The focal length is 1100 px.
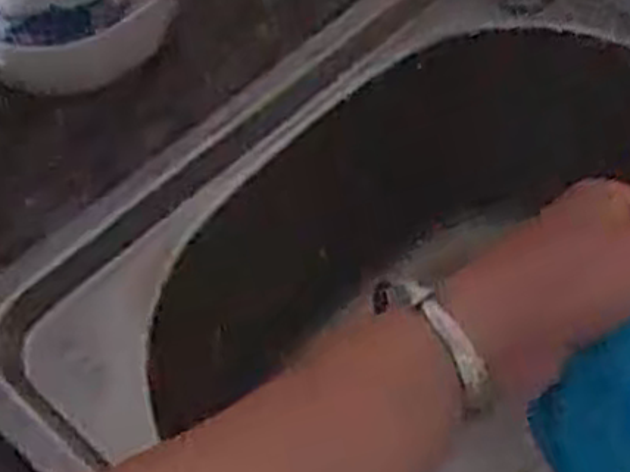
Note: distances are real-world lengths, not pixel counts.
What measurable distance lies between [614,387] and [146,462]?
0.564 feet

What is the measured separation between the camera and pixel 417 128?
53.5 centimetres

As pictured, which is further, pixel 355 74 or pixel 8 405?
pixel 355 74

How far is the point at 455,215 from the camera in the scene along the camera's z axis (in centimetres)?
53.8

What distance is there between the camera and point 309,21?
0.514m

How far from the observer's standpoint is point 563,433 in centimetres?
41.6

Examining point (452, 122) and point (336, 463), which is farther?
point (452, 122)

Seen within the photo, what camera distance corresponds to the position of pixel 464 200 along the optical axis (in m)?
0.538

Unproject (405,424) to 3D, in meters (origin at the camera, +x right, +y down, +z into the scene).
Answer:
(0.029, 0.061, 0.359)

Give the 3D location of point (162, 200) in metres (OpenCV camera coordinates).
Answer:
(-0.066, -0.016, 0.483)

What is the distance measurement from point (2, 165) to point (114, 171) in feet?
0.159

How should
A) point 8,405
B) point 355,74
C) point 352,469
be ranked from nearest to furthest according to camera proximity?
point 352,469, point 8,405, point 355,74

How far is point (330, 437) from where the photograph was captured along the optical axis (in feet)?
1.167

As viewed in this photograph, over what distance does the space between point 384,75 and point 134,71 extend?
0.122 m

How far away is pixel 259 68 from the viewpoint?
1.644 ft

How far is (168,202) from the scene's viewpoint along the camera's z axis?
1.589 feet

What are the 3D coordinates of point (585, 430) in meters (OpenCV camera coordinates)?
(0.103, 0.074, 0.418)

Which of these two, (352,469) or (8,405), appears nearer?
(352,469)

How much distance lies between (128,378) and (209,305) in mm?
47

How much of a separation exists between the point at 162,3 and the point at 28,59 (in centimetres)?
6.1

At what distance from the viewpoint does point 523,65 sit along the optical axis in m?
0.552

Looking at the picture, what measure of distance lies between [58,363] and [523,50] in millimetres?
272

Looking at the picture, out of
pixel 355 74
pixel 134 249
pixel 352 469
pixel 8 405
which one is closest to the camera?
pixel 352 469
